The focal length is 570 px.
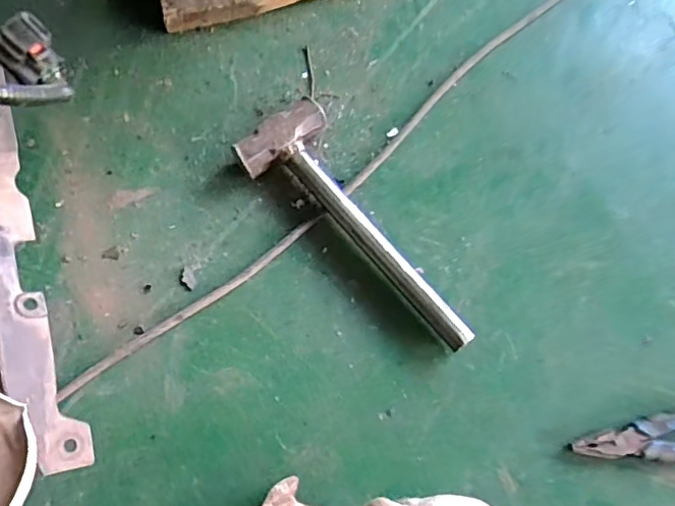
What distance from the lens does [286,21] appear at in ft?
2.290

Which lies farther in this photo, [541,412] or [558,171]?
[558,171]

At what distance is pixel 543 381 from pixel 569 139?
0.882 ft

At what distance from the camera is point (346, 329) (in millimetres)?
612

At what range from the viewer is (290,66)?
2.234 feet

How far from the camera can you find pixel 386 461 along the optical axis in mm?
579

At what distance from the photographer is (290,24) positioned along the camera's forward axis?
27.43 inches

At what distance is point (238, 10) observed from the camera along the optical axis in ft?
2.227

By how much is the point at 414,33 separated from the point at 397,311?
0.338 metres

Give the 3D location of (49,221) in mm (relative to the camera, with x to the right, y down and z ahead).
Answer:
(-326, -36, 625)

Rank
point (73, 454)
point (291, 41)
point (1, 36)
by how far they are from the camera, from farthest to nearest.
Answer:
point (291, 41) → point (73, 454) → point (1, 36)

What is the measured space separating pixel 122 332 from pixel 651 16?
2.289 feet

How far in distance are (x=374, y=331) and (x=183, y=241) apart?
9.10 inches

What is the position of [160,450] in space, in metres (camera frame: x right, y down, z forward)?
(-0.180, 0.200, 0.570)

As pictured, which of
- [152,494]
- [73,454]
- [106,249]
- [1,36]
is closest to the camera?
[1,36]

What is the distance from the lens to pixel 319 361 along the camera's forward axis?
1.980 ft

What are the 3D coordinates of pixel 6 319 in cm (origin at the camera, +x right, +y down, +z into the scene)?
(-29.4, 5.9, 48.8)

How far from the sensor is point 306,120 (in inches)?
24.44

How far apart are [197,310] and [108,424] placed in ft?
0.479

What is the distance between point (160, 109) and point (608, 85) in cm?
51.7

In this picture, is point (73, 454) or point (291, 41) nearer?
point (73, 454)

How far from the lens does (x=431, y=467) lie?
1.894ft

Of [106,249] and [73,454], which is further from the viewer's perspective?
[106,249]
